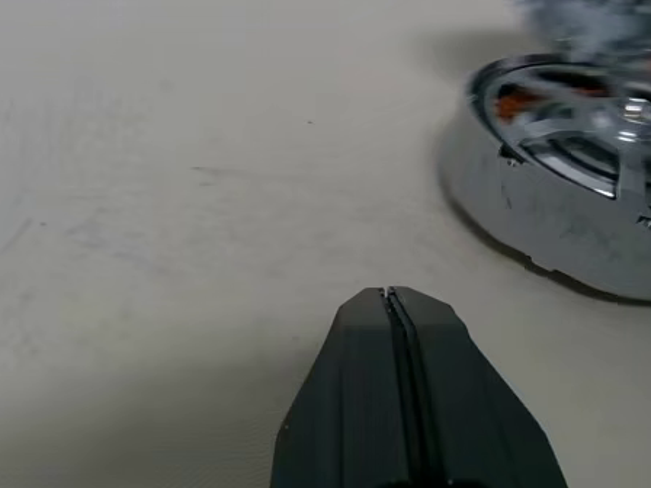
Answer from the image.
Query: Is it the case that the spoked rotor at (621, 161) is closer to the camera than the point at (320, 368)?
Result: No
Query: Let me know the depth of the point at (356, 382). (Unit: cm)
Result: About 6.9 centimetres
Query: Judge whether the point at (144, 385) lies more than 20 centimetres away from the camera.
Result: No
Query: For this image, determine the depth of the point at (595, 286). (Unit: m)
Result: About 0.135 metres
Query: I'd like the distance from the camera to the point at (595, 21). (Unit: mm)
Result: About 168 millimetres
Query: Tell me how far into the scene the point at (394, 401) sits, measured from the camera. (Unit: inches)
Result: About 2.6 inches
